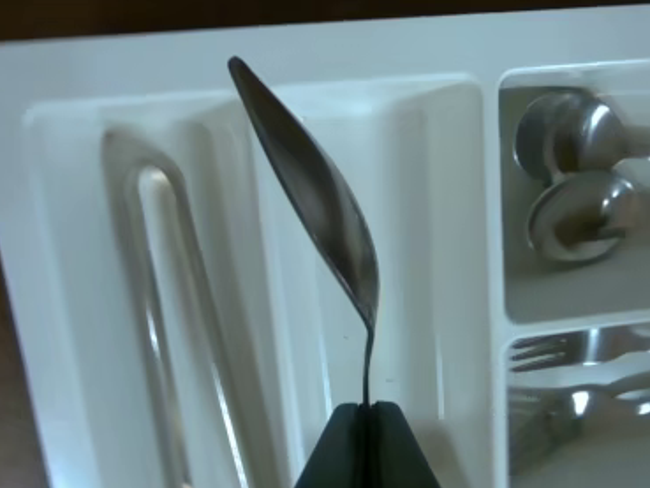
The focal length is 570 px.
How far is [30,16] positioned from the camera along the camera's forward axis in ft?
0.770

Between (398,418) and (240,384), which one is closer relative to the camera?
(398,418)

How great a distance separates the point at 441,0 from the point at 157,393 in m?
0.215

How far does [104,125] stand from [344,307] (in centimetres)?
12.7

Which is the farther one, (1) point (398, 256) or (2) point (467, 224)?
(1) point (398, 256)

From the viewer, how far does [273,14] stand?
0.235m

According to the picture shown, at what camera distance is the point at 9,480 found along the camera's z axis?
0.923 feet

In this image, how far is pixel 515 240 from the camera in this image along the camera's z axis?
9.58 inches

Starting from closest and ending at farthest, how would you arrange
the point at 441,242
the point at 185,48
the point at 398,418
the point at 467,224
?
the point at 398,418, the point at 185,48, the point at 467,224, the point at 441,242

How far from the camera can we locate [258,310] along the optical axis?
0.263m

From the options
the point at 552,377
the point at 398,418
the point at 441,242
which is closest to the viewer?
the point at 398,418

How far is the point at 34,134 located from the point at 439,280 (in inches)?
6.65

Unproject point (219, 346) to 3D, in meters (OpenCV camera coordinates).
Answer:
(-0.047, 0.047, 0.267)

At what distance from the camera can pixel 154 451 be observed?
27.5 cm

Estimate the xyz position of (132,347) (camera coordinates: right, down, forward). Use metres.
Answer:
(-0.084, 0.046, 0.263)

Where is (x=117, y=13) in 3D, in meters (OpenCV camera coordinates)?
(-0.083, -0.093, 0.234)

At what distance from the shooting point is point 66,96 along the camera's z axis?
19.9 centimetres

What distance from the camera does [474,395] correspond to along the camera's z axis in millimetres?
239

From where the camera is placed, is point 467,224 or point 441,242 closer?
point 467,224

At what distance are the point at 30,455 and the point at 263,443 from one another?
10.7 centimetres

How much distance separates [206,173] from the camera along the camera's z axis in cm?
25.0

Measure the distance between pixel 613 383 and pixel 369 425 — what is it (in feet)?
0.772

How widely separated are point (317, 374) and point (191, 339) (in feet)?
0.198
